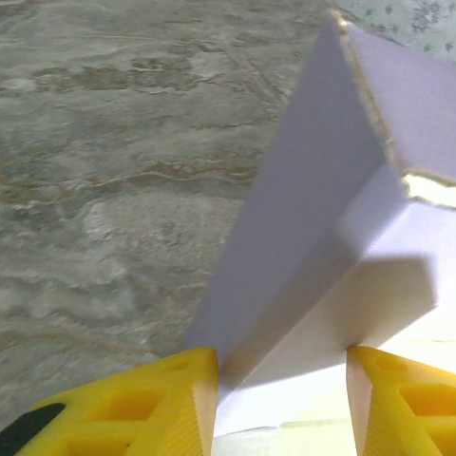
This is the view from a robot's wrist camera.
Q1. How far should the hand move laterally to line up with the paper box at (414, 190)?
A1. right: 0.017 m

